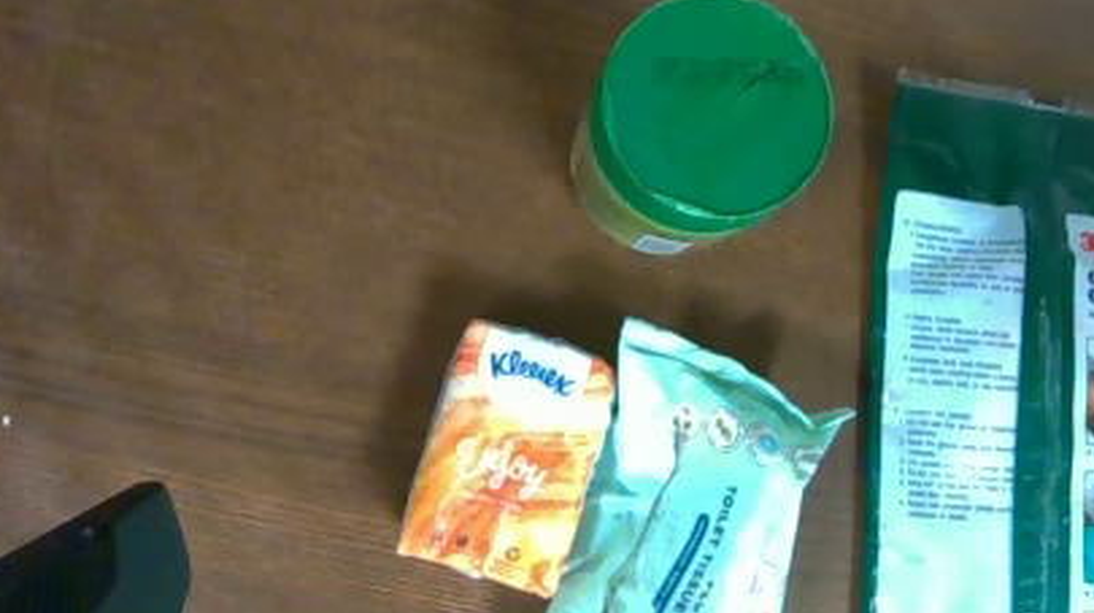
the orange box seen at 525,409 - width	5.1 centimeters.
